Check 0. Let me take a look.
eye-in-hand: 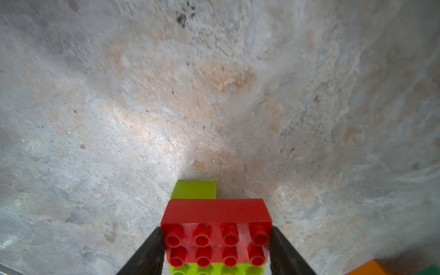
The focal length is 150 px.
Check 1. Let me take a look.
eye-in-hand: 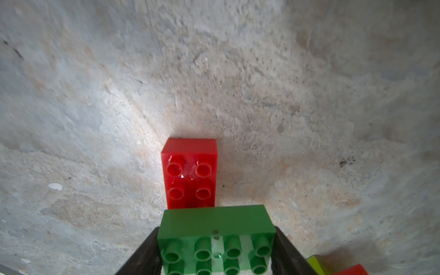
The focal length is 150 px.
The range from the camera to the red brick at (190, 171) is 9.0 cm.
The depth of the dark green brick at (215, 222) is 8.6 cm.
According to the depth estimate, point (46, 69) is 8.7 cm from the camera.
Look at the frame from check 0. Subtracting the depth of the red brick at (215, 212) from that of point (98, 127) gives 2.4 cm.
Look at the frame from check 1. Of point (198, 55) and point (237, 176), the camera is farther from point (237, 176).
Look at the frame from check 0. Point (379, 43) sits 8.6 cm from the camera.
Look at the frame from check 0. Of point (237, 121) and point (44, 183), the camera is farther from point (44, 183).
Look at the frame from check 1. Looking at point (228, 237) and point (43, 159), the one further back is point (43, 159).
